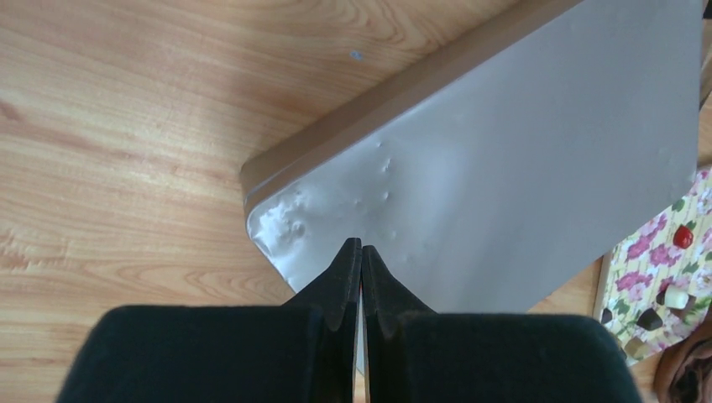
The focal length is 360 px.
Q: Give the depth of the point at (397, 251) relative to the camera. No need to be exact.
A: around 226 mm
Q: How much farther away does the point at (462, 292) sit than the point at (477, 78)? No need to be exact.
A: around 57 mm
Q: please estimate depth for the point at (463, 188)
No need to be exact.
A: around 225 mm
Q: Tell me the distance between the camera and the point at (515, 33). No need to be exact.
A: around 204 mm
Q: If I'm looking through this camera, how far away is the point at (624, 316)? No need to be exact.
A: around 480 mm
Q: Does the point at (334, 47) sit beyond the 100 mm mark from the camera? Reply YES or NO.
A: YES
Q: How far apart are the point at (624, 316) and the point at (477, 78) in real space, point to point? No need to be exact.
A: around 458 mm
